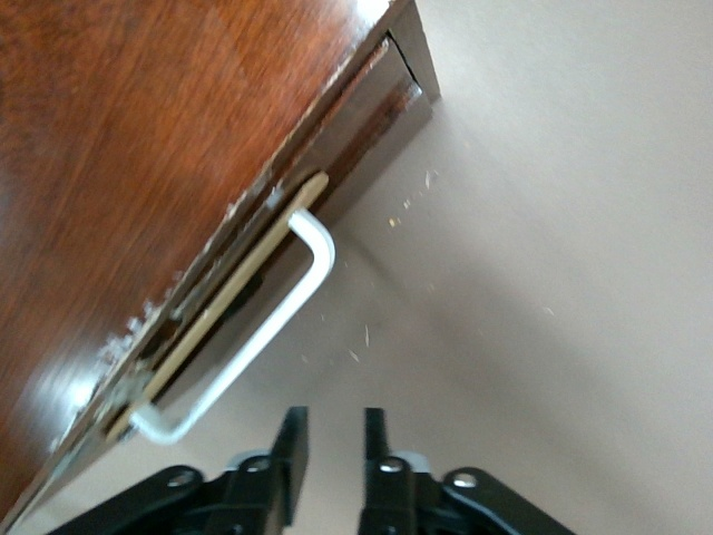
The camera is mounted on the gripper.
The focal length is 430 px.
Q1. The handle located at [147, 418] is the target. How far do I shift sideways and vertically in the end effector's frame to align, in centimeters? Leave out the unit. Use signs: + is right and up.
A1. (-12, -3)

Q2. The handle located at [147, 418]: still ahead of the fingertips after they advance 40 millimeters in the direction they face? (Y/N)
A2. Y.

